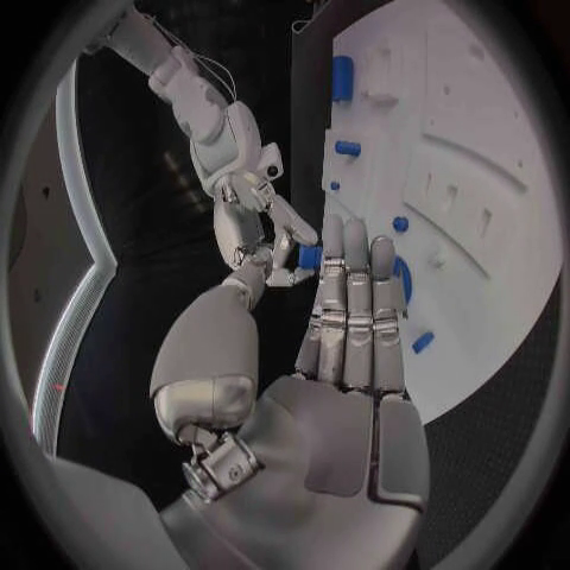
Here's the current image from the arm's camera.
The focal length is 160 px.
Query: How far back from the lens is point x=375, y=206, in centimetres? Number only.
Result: 19.8
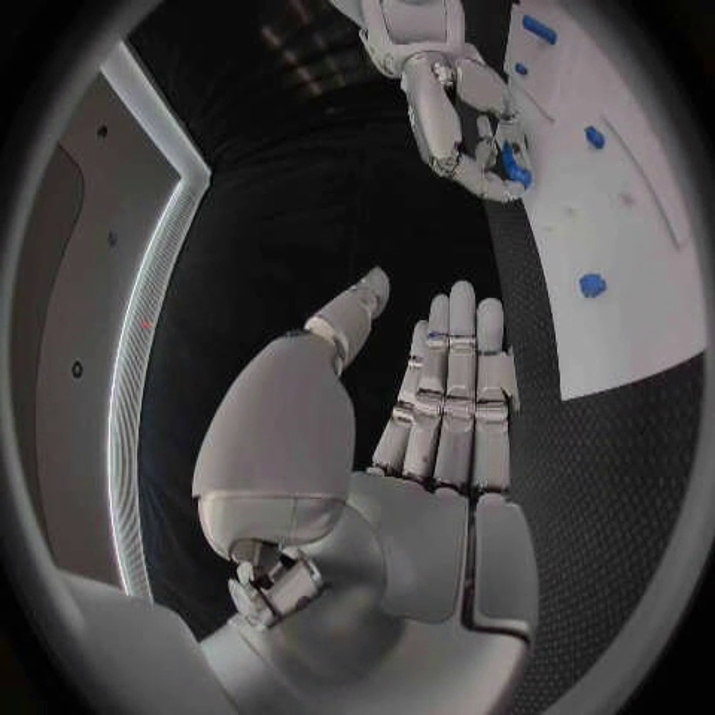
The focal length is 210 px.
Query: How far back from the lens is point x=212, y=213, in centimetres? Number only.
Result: 94.9
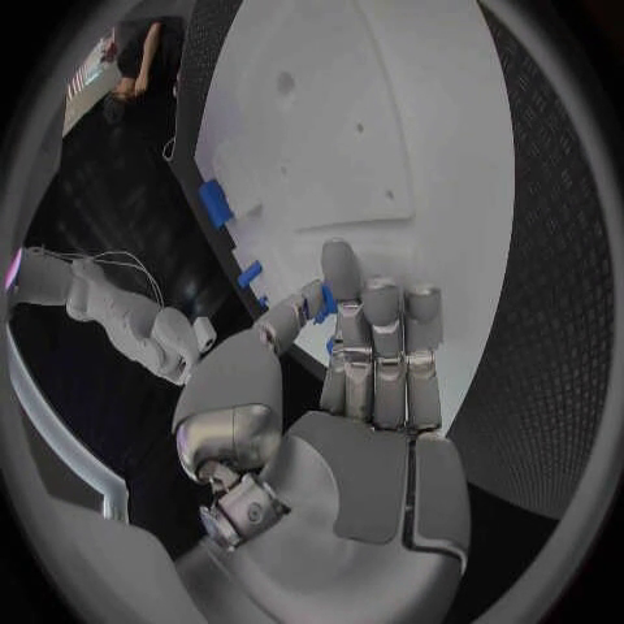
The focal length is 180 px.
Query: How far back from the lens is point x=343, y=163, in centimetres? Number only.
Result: 8.5
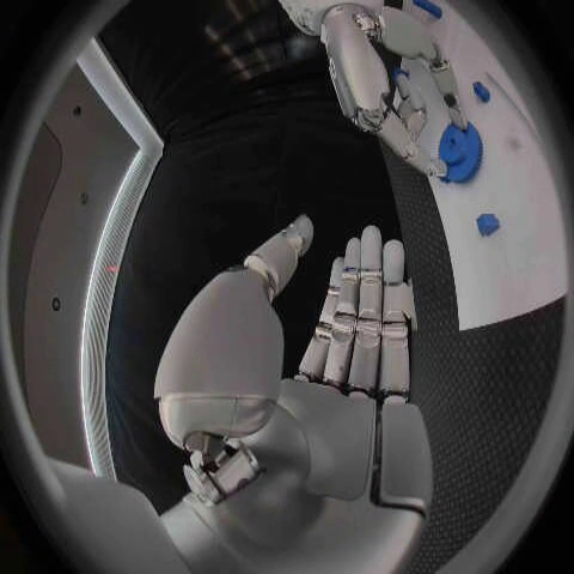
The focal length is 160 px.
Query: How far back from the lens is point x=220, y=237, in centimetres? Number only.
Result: 69.5
